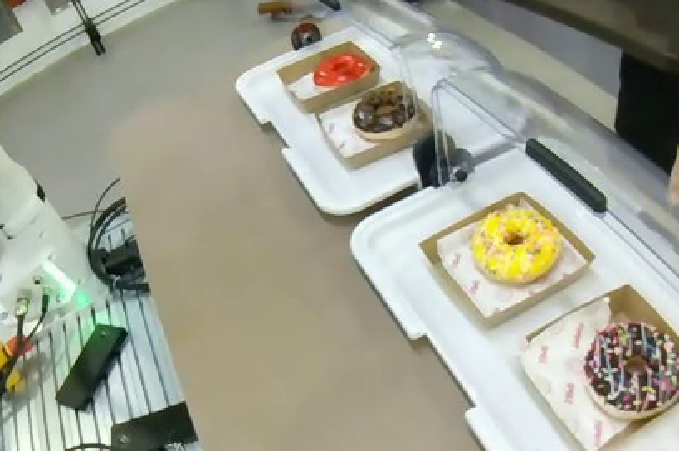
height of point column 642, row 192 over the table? 178 mm
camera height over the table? 510 mm
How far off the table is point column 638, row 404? 41 mm
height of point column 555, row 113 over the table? 166 mm
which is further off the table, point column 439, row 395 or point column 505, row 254 Point column 505, row 254
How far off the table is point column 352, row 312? 0 mm
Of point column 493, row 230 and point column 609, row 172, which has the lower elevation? Point column 493, row 230
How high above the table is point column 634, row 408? 37 mm
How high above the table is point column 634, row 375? 44 mm
